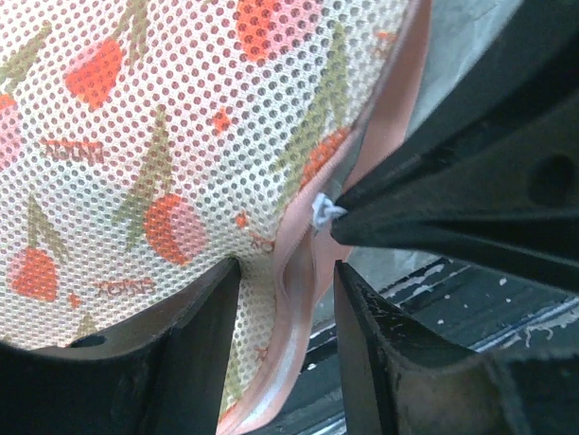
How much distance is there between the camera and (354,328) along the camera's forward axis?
87 millimetres

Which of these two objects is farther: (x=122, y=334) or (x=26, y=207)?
(x=26, y=207)

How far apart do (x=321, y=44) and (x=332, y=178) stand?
0.123 ft

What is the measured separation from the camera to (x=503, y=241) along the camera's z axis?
0.310 ft

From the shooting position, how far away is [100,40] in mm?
125

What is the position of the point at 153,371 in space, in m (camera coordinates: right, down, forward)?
(-0.021, 0.024, 0.063)

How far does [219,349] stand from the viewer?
0.362ft

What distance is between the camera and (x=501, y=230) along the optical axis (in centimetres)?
9.4

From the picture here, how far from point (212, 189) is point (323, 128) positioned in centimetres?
3.9

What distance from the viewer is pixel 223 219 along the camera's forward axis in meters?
0.131

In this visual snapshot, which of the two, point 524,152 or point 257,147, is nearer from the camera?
point 524,152

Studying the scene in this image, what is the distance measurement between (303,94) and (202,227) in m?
0.053

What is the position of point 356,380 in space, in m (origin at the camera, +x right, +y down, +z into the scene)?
(0.013, 0.032, 0.079)

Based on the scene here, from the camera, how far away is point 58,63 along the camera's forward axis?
12.9 cm

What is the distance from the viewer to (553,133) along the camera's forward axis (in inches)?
2.43

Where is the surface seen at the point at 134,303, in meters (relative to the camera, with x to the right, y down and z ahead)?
(-0.057, 0.032, 0.153)

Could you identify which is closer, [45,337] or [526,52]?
[526,52]

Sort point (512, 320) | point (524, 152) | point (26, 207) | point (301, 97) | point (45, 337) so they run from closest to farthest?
point (524, 152) → point (301, 97) → point (26, 207) → point (45, 337) → point (512, 320)

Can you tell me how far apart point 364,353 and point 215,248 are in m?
0.078

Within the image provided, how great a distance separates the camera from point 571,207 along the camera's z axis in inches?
2.33

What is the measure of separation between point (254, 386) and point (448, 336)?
5.14 inches

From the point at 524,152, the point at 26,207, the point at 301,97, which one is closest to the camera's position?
the point at 524,152
